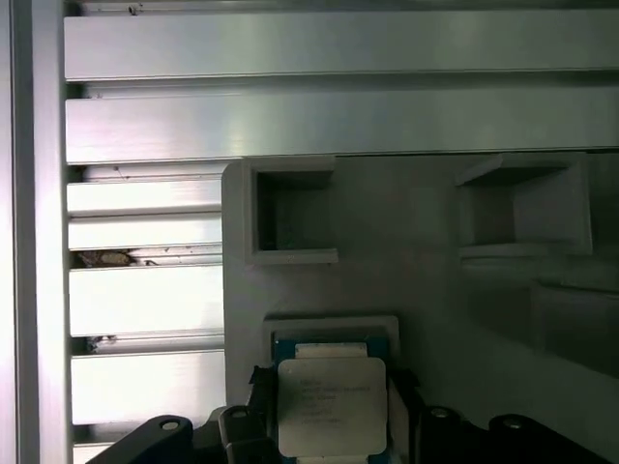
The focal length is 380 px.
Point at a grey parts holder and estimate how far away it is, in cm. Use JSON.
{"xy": [523, 200], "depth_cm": 16.8}
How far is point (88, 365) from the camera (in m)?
0.174
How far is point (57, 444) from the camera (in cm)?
17.2
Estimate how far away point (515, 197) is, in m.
0.173
